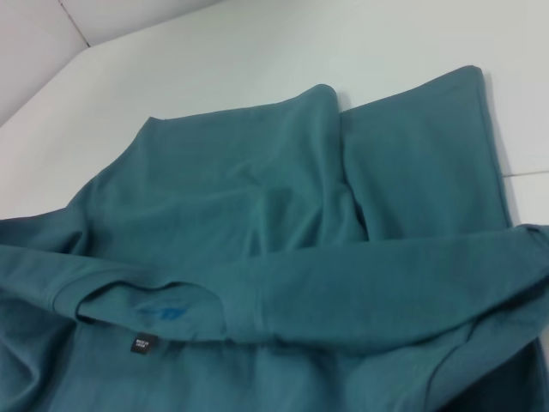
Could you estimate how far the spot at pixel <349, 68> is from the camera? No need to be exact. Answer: 0.59 m.
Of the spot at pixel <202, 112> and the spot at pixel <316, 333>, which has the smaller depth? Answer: The spot at pixel <316, 333>.
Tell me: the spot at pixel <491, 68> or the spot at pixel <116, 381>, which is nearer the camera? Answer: The spot at pixel <116, 381>.
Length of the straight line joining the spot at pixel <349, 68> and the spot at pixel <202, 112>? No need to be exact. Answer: 0.19 m.
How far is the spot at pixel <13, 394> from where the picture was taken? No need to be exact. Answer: 0.40 m.
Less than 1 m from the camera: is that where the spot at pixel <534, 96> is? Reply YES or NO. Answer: YES.
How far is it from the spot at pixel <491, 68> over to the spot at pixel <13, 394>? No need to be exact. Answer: 0.48 m.
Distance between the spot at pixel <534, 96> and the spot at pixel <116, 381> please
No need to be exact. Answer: 0.38 m.
